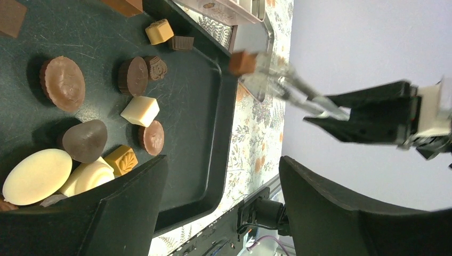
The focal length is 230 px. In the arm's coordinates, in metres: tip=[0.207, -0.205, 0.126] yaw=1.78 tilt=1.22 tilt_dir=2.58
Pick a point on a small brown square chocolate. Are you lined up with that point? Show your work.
Small brown square chocolate: at (11, 16)
Going straight down, the gripper lands at: (106, 142)
Offset right in the picture ≈ -0.064 m
Offset up in the picture ≈ 0.084 m
Picture right, in the arm's axes = (cos(yaw), sin(yaw)) = (cos(1.78), sin(1.78)) = (-0.208, 0.978)
Picture up, in the arm's axes = (-sin(yaw), cos(yaw)) = (-0.978, -0.208)
Move = offset right · picture right + offset up · picture up = -0.064 · (-0.208, 0.978) + 0.084 · (-0.978, -0.208) = (-0.069, -0.080) m
Goal = tip + move = (0.207, -0.205) + (-0.069, -0.080) = (0.138, -0.285) m
Distance to move = √((-0.069)² + (-0.080)²) = 0.106 m
Lined up (within 0.02 m)? 0.106 ≥ 0.02, so no
